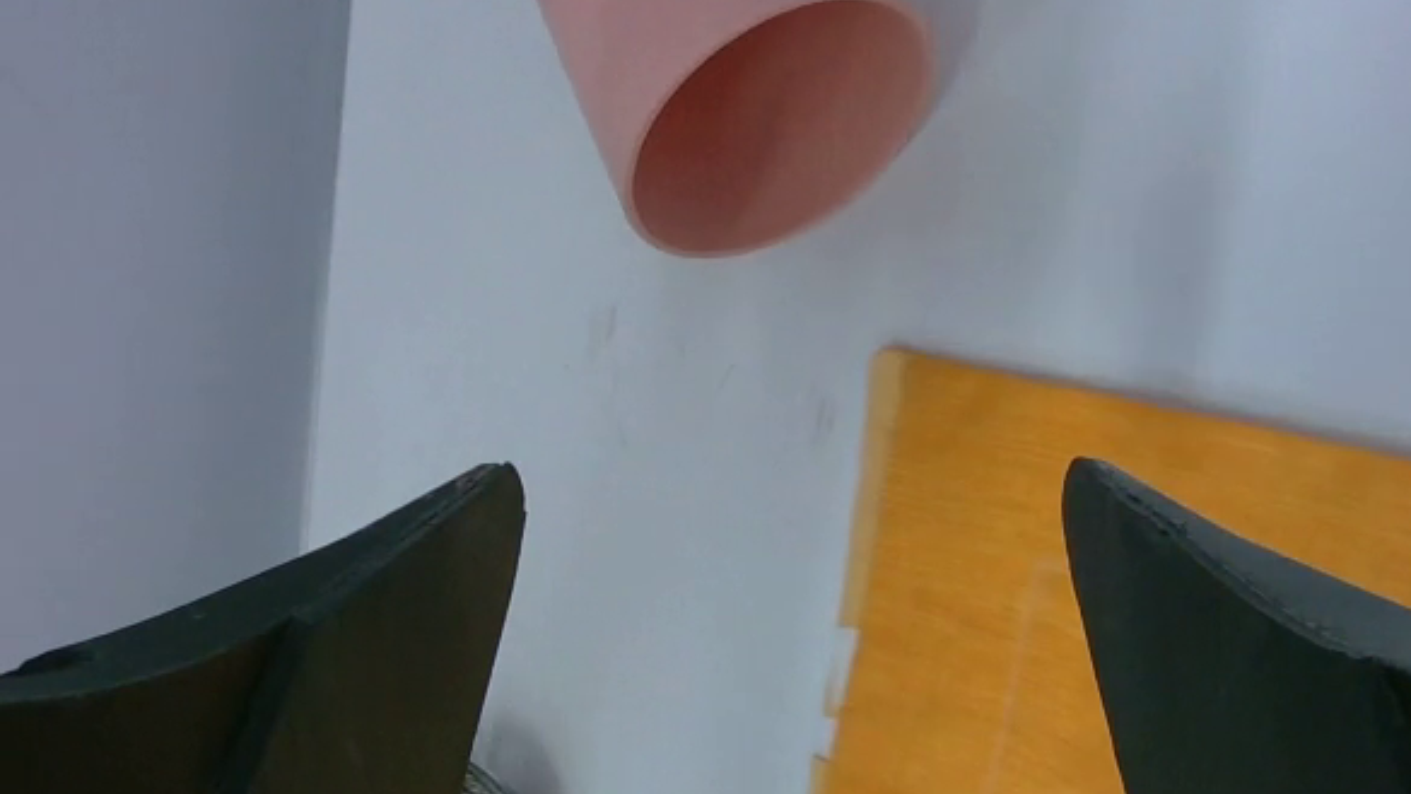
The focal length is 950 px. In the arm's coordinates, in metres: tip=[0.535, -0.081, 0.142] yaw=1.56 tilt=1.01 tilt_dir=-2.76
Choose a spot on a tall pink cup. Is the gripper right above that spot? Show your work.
Tall pink cup: at (748, 63)
Going straight down, the gripper lands at: (1023, 447)
Error right in the image ≈ -0.078 m
Error up in the image ≈ 0.112 m
Image right, in the arm's axes = (cos(yaw), sin(yaw)) = (cos(1.56), sin(1.56)) = (0.011, 1.000)
Image up, in the arm's axes = (-sin(yaw), cos(yaw)) = (-1.000, 0.011)
Move = error right × image right + error up × image up = -0.078 × (0.011, 1.000) + 0.112 × (-1.000, 0.011) = (-0.113, -0.077) m
Goal = tip + move = (0.535, -0.081) + (-0.113, -0.077) = (0.422, -0.158) m
Length of the move = √((-0.113)² + (-0.077)²) = 0.137 m
Lined up (within 0.02 m)? 0.137 ≥ 0.02, so no
